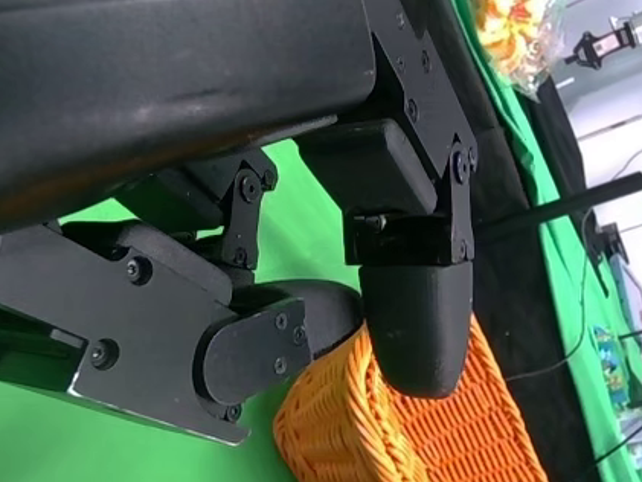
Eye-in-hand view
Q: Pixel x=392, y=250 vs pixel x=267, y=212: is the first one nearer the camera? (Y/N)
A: Y
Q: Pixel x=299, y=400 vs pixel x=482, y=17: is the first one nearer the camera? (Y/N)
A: Y
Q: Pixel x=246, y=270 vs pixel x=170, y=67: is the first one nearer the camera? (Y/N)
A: N
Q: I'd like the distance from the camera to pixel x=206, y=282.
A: Around 10.5 centimetres
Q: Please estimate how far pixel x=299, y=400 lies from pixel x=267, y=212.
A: Around 13.0 centimetres
